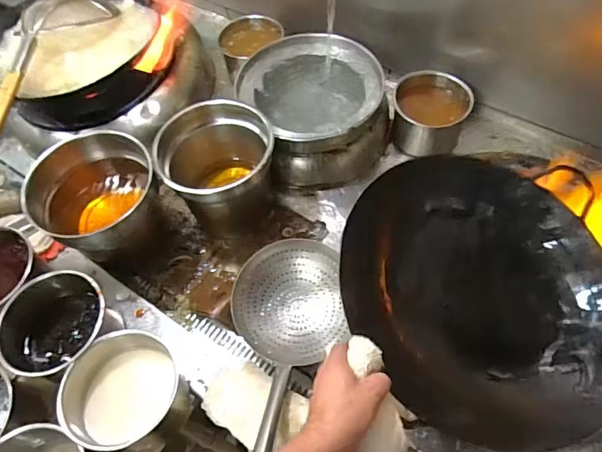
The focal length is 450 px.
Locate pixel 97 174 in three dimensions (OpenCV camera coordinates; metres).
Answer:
(-0.395, -0.099, 0.882)

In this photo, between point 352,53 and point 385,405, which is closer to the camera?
point 385,405

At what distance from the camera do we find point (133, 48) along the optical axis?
3.428 feet

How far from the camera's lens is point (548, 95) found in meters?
1.00

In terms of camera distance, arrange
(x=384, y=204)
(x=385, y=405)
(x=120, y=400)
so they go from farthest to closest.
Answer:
(x=120, y=400)
(x=384, y=204)
(x=385, y=405)

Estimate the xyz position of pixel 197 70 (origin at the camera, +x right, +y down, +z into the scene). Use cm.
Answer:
(-25.6, -38.3, 112.2)

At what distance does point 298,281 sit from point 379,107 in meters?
0.42

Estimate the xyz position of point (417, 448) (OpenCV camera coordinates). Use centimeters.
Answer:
(18.9, 36.3, 73.9)

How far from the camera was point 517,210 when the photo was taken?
73.4cm

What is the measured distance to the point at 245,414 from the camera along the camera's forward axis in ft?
2.41

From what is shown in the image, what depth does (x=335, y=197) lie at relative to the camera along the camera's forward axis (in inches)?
38.85

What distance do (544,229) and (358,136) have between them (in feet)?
1.31

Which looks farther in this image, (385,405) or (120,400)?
(120,400)

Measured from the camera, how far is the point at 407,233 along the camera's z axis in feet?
2.29

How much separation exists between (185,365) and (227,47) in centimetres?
77.5

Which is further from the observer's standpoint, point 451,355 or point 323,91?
point 323,91

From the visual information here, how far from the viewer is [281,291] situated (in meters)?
0.87

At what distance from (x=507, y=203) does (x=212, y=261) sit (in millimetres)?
567

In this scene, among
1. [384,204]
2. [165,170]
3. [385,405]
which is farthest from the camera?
[165,170]

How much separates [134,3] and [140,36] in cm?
12.4

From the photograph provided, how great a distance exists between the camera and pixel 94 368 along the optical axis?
0.71m

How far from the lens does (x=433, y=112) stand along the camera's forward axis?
995mm

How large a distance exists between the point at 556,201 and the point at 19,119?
111.3 centimetres
